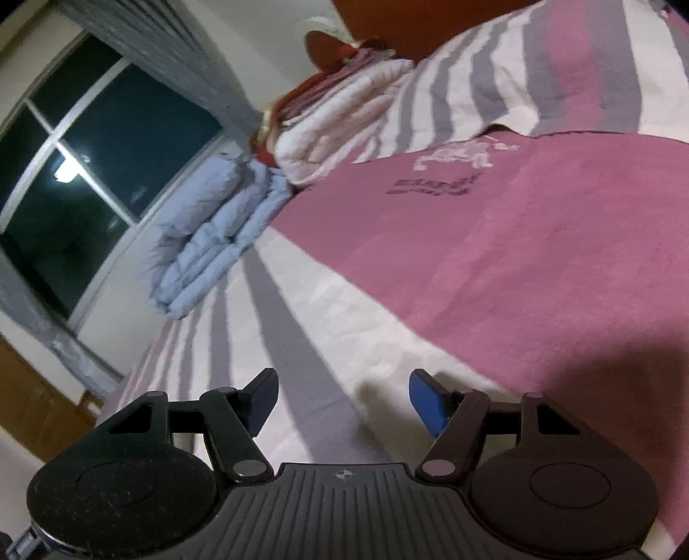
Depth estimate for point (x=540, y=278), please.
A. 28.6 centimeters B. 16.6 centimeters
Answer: B
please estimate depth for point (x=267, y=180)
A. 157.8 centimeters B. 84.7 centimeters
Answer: B
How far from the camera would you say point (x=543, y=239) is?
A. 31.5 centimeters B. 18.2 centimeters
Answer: B
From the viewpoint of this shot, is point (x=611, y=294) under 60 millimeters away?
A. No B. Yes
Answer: A
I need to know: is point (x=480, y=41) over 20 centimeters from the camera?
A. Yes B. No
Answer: A
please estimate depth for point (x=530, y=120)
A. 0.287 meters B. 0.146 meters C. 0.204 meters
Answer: A
